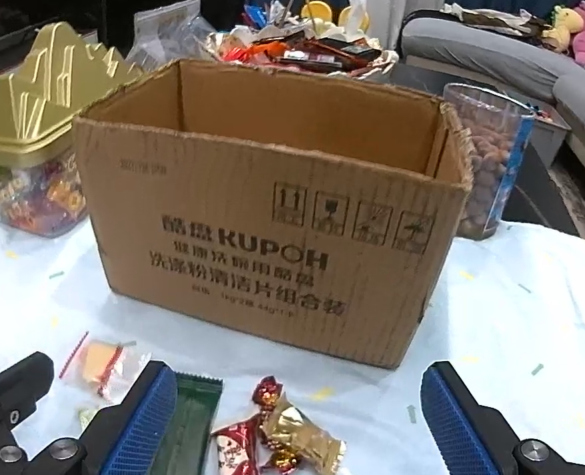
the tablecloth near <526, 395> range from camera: 25.2 cm
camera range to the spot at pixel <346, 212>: 20.1 cm
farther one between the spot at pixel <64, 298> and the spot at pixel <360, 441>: The spot at pixel <64, 298>
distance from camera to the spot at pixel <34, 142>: 30.4 cm
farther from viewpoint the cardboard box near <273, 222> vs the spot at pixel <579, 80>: The spot at pixel <579, 80>
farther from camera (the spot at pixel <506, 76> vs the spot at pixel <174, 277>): The spot at pixel <506, 76>
